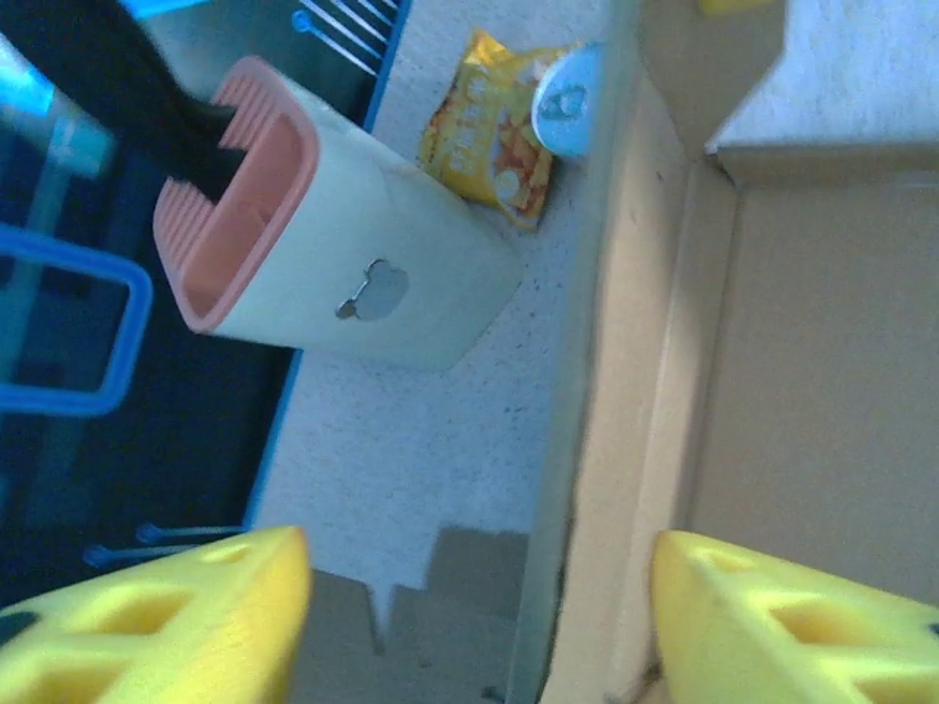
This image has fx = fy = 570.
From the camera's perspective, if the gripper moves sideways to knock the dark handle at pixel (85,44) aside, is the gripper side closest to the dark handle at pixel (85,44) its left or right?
left
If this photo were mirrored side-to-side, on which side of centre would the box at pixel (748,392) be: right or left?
left
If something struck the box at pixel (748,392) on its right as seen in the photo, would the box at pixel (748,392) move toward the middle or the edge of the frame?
the middle
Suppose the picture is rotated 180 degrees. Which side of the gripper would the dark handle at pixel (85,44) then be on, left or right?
right
